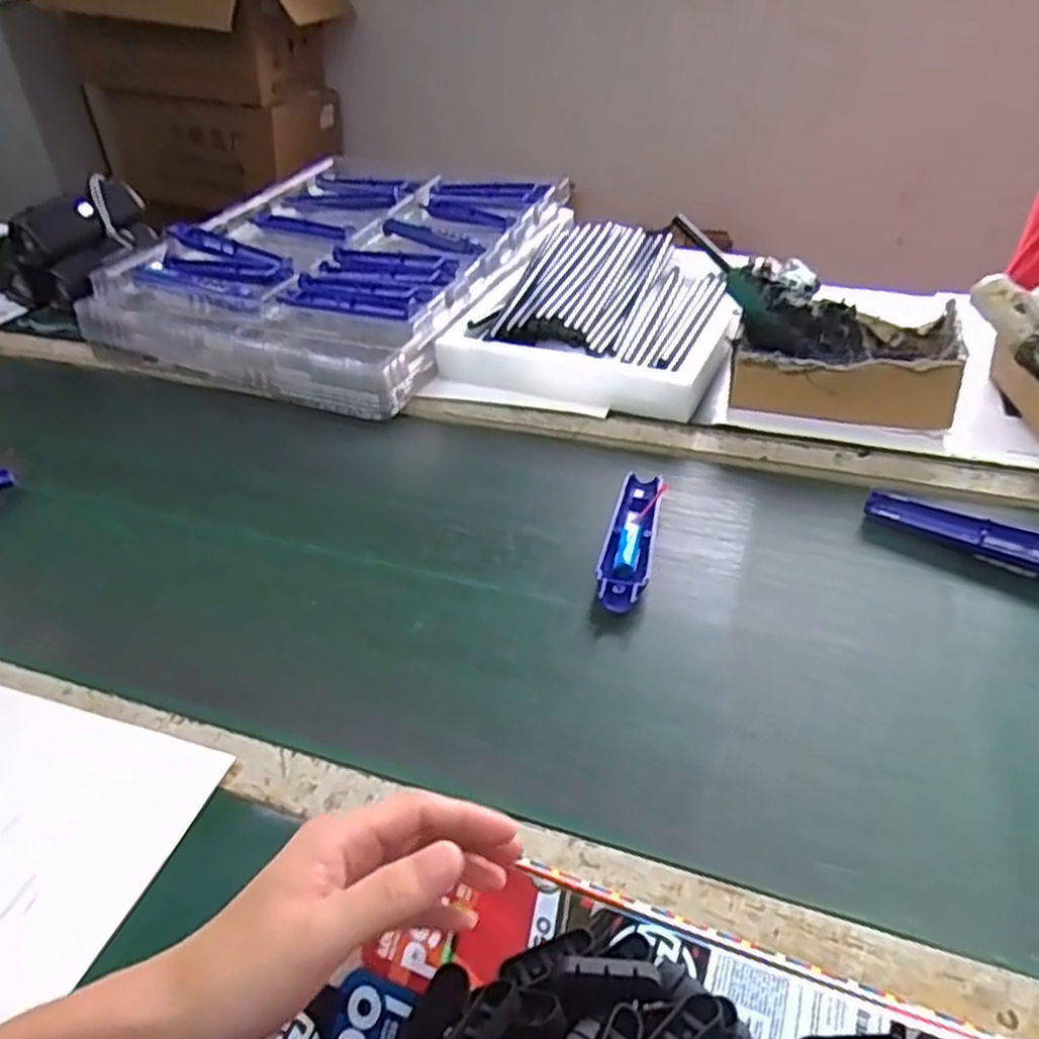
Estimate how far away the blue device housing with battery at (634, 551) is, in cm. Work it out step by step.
Edge pixels: (640, 478), (614, 614)
True size: about 11.2 cm
Apparent size = sqrt((640 - 614)^2 + (614 - 478)^2) = 138 px
Focal length: about 770 px
Depth = focal length * true size / apparent size = 770 * 11.2 / 138 = 62.5 cm
